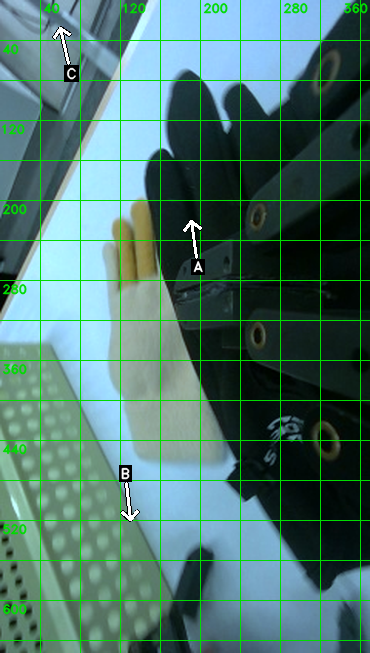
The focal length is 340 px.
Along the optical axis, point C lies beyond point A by 106.8cm.
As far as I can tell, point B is 27.5cm from the camera.
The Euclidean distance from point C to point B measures 167.8cm.
